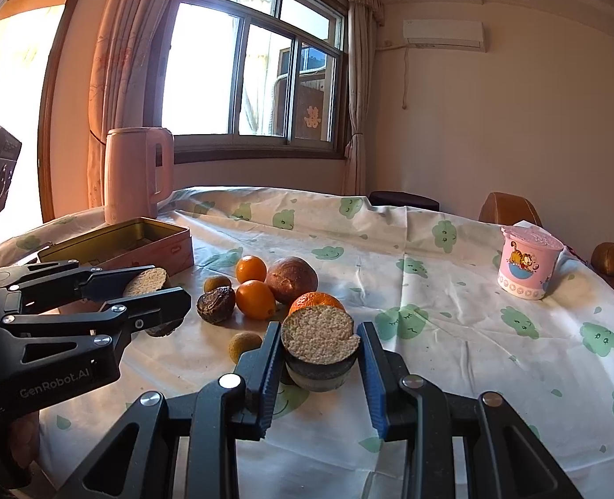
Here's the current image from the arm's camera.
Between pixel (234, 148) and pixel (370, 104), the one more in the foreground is pixel (234, 148).
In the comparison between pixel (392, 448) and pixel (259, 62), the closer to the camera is pixel (392, 448).
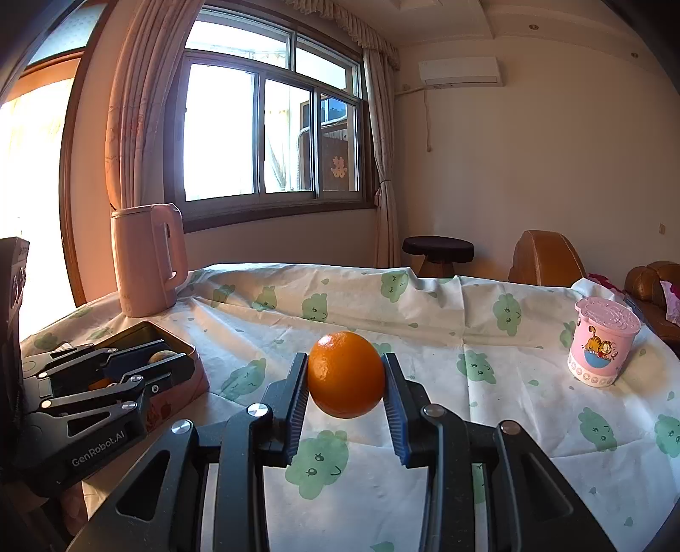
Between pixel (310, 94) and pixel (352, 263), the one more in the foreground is pixel (310, 94).
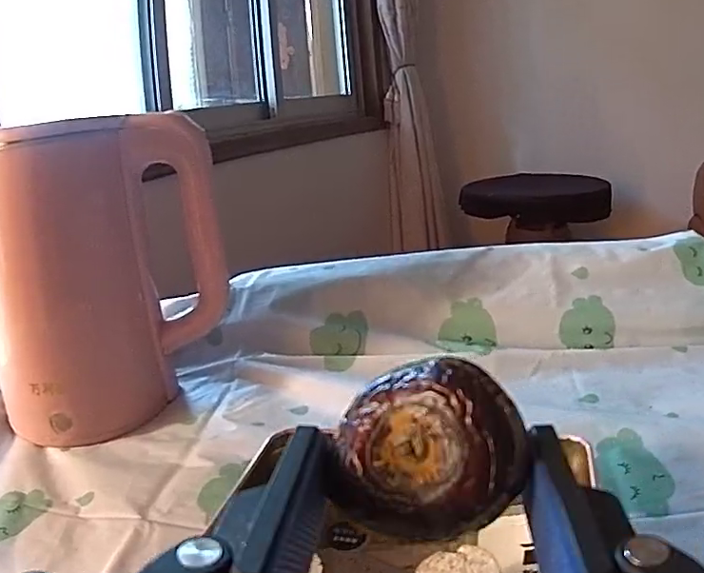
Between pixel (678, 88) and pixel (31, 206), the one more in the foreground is pixel (31, 206).
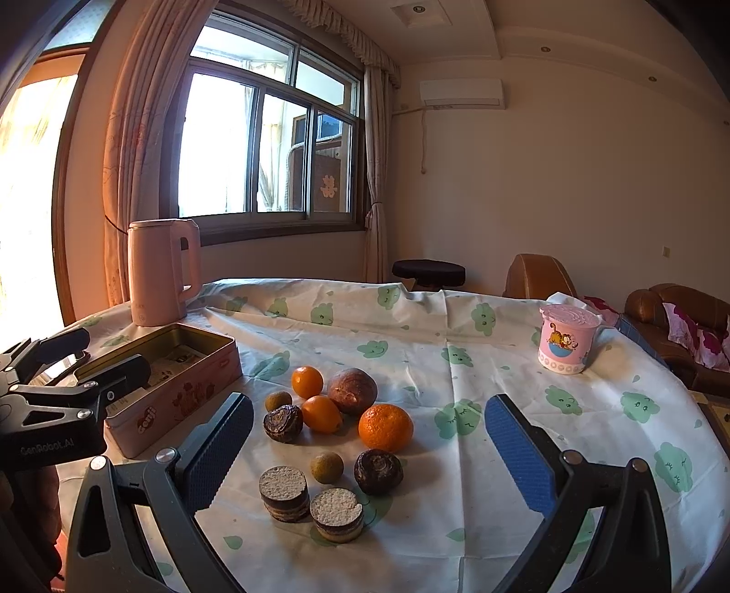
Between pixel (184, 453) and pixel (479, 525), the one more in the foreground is pixel (184, 453).
